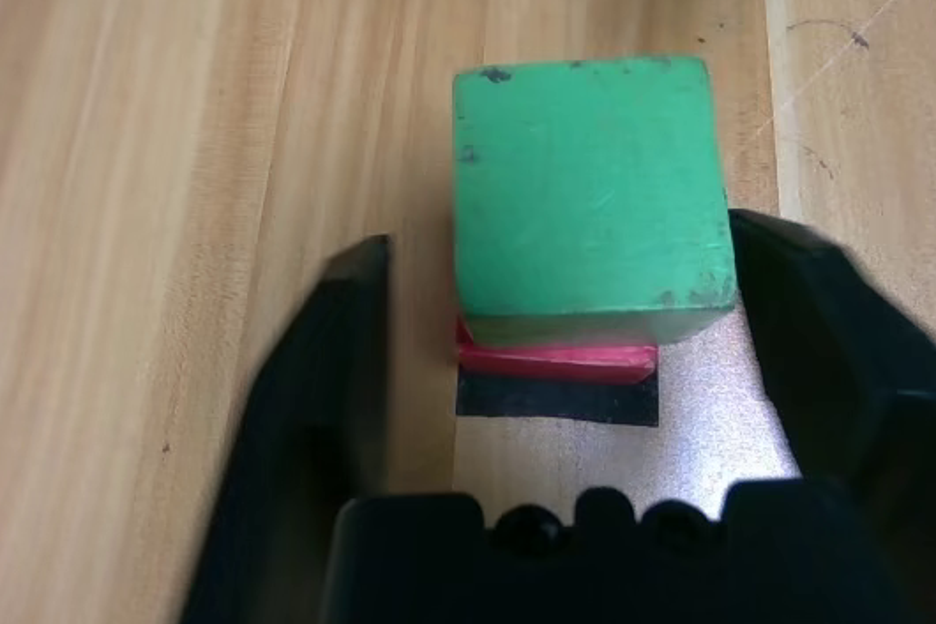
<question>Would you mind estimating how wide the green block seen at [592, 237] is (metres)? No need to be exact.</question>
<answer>0.04 m</answer>
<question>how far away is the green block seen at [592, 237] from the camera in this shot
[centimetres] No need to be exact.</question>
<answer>10 cm</answer>
